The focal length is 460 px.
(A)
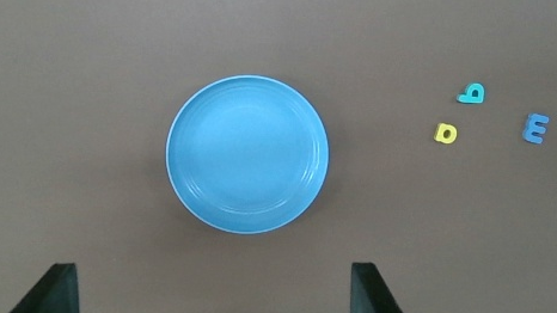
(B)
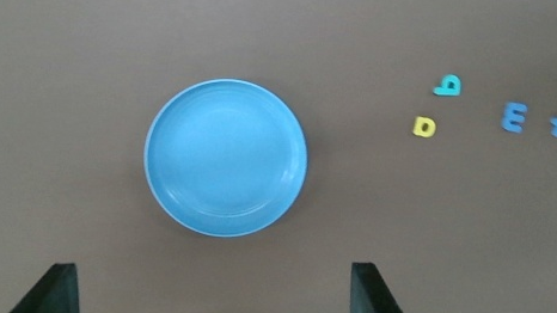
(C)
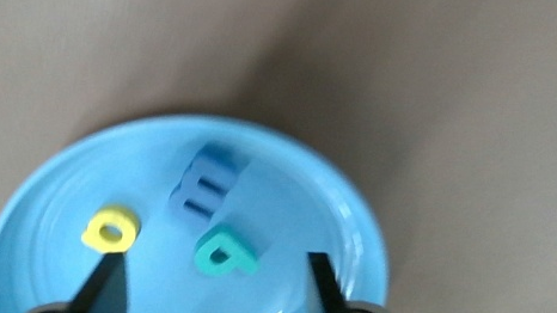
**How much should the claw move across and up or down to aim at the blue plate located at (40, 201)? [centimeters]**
Left 8.7 centimetres, up 0.8 centimetres

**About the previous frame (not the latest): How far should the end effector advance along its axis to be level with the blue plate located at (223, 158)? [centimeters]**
41.7 centimetres

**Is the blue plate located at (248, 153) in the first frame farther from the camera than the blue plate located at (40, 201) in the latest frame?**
Yep

